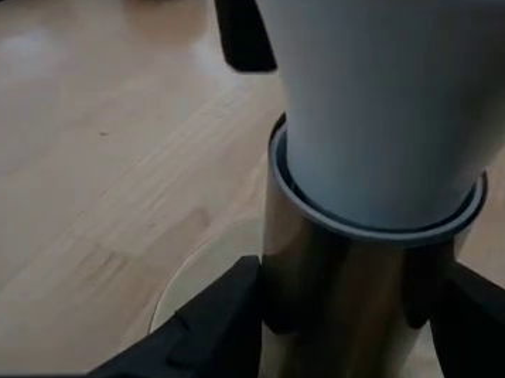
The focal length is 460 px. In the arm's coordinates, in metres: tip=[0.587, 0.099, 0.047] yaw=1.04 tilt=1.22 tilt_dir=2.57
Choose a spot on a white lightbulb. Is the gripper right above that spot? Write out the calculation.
White lightbulb: at (416, 81)
Spot straight below the gripper: (330, 336)
Gap right in the image ≈ -0.005 m (as if seen from straight overhead; perspective puts the point's pixel right of the landing spot)
Gap up in the image ≈ -0.024 m (as if seen from straight overhead; perspective puts the point's pixel above the landing spot)
Image right, in the arm's axes = (cos(yaw), sin(yaw)) = (cos(1.04), sin(1.04)) = (0.506, 0.862)
Image up, in the arm's axes = (-sin(yaw), cos(yaw)) = (-0.862, 0.506)
Move = gap right × image right + gap up × image up = -0.005 × (0.506, 0.862) + (-0.024) × (-0.862, 0.506) = (0.018, -0.016) m
New position = tip + move = (0.587, 0.099) + (0.018, -0.016) = (0.605, 0.083) m
Length of the move = √(0.018² + (-0.016)²) = 0.024 m
Lined up (within 0.02 m)? 0.024 ≥ 0.02, so no
